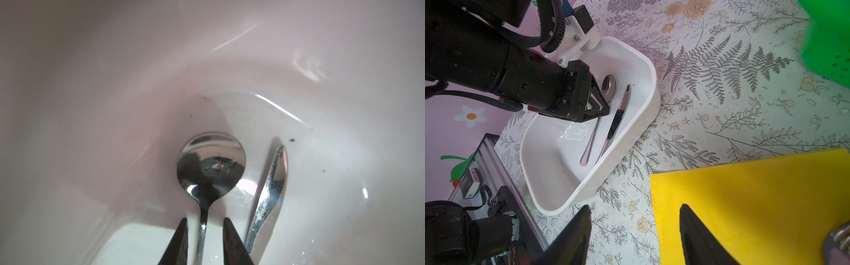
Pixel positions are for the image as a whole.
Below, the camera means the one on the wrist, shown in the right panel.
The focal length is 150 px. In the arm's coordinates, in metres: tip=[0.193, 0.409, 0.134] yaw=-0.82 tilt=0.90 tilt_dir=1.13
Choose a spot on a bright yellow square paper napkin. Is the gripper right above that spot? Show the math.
Bright yellow square paper napkin: at (747, 195)
Spot straight below the gripper: (671, 199)
Error right in the image ~ 0.083 m
Error up in the image ~ 0.006 m
Image right, in the arm's axes = (cos(yaw), sin(yaw)) = (cos(-0.82), sin(-0.82)) = (0.682, -0.731)
Image up, in the arm's axes = (-sin(yaw), cos(yaw)) = (0.731, 0.682)
Move = error right * image right + error up * image up = 0.083 * (0.682, -0.731) + 0.006 * (0.731, 0.682) = (0.061, -0.057) m
New position = tip + move = (0.193, 0.409) + (0.061, -0.057) = (0.254, 0.352) m
Distance to move = sqrt(0.061**2 + (-0.057)**2) = 0.083 m
Lined up (within 0.02 m)? 0.083 >= 0.02, so no
